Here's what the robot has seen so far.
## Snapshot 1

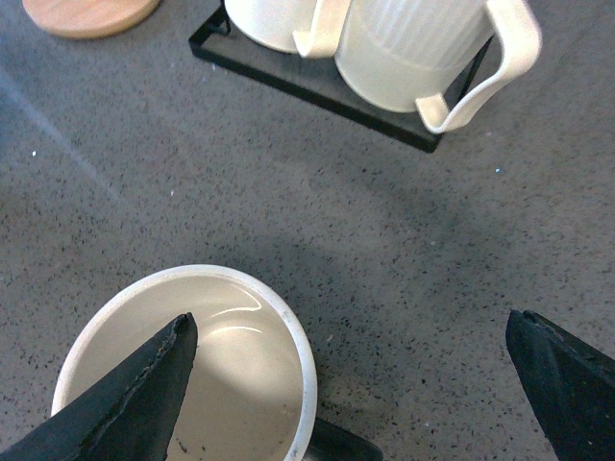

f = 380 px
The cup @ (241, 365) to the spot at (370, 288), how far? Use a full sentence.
The distance separating the cup @ (241, 365) and the spot at (370, 288) is roughly 92 mm.

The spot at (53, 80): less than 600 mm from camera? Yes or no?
yes

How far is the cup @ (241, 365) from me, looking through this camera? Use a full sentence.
The cup @ (241, 365) has a depth from the camera of 226 mm.

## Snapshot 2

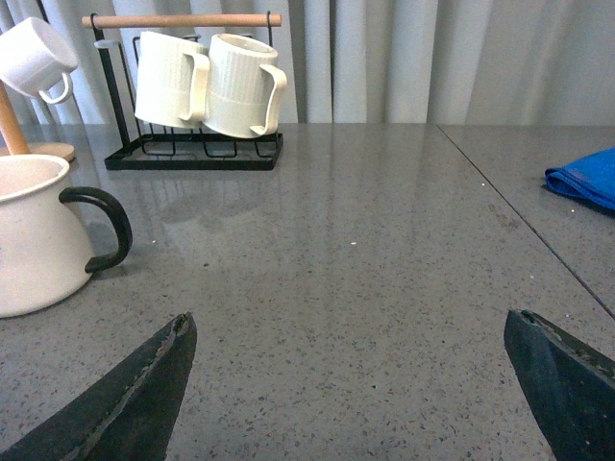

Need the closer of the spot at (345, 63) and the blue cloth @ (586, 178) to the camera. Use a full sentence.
Looking at the spot at (345, 63) and the blue cloth @ (586, 178), what sits nearer the lens is the blue cloth @ (586, 178).

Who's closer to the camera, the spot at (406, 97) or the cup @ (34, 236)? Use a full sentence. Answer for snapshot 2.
For the spot at (406, 97) versus the cup @ (34, 236), closer to the camera is the cup @ (34, 236).

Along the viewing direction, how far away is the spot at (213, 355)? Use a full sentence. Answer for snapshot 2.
Seen from the camera, the spot at (213, 355) lies at a depth of 228 mm.

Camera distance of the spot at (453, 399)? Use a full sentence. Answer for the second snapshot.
From the lens, the spot at (453, 399) is about 201 mm away.

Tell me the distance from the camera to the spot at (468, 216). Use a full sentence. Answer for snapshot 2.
The spot at (468, 216) sits 377 mm from the camera.

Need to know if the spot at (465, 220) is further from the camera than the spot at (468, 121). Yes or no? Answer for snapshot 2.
no

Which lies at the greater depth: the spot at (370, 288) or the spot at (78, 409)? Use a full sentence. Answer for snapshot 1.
Out of the spot at (370, 288) and the spot at (78, 409), the one further from the camera is the spot at (370, 288).

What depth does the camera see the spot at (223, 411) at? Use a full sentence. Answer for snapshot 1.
Relative to the camera, the spot at (223, 411) sits at a depth of 216 mm.

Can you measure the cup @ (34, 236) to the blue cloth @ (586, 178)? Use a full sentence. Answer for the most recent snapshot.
The straight-line distance between the cup @ (34, 236) and the blue cloth @ (586, 178) is 494 mm.

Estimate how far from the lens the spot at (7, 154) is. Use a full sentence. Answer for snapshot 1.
Looking through the camera, the spot at (7, 154) is about 301 mm away.

